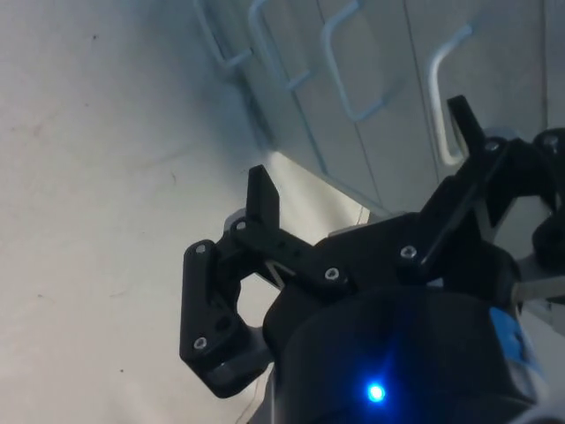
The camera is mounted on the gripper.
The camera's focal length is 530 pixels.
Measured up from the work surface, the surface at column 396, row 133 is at 0.22 metres.
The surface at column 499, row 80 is 0.30 metres above the work surface.
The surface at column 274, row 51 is 0.10 metres above the work surface.
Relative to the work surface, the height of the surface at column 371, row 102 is 0.20 metres.
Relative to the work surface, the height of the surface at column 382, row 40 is 0.23 metres.
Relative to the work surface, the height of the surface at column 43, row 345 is 0.00 metres.
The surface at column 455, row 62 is 0.28 metres above the work surface.
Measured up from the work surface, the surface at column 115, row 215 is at 0.00 metres.
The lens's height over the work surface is 0.45 metres.
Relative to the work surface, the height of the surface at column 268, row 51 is 0.10 metres.
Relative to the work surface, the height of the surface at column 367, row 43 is 0.22 metres.
